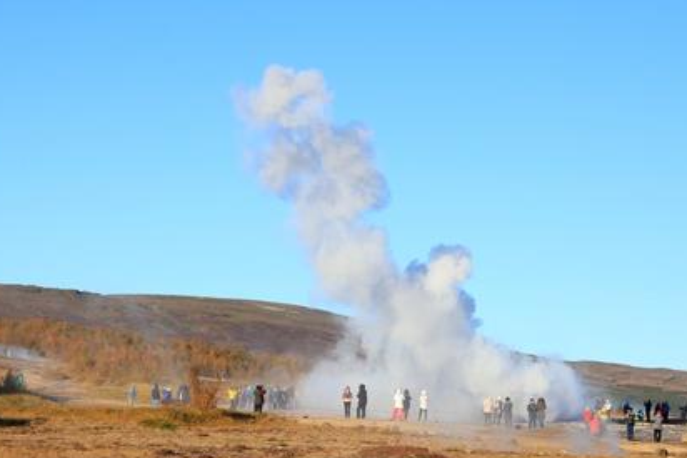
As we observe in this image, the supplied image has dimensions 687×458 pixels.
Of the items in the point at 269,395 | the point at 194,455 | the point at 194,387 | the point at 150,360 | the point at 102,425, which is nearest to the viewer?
the point at 194,455

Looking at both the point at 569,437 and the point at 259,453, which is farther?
the point at 569,437

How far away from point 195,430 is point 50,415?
7769 millimetres

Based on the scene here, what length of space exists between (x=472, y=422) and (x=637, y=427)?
25.0 feet

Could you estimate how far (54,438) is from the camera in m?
38.6

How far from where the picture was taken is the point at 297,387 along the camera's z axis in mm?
74996

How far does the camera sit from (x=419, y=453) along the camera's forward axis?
120 feet

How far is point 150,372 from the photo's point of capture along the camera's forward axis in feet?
255

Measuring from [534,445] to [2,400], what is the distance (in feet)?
76.1

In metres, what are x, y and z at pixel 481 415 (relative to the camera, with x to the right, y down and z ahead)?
(6.62, 8.99, 66.12)

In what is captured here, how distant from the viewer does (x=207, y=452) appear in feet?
117

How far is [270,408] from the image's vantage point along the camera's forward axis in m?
65.9

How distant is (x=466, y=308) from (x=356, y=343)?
295 inches

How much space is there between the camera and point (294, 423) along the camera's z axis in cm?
5077

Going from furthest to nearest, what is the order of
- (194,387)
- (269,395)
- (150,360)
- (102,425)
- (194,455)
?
(150,360) → (269,395) → (194,387) → (102,425) → (194,455)

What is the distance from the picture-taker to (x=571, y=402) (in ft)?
233

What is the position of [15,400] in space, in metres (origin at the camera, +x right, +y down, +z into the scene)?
(-13.62, 7.14, 56.82)

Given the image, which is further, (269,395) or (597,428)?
(269,395)

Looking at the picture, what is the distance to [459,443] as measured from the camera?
44884mm

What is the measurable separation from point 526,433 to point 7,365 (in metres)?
32.0

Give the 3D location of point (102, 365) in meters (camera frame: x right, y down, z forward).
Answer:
(-13.66, 7.75, 77.60)

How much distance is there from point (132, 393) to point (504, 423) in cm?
1685

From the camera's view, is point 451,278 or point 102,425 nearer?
point 102,425
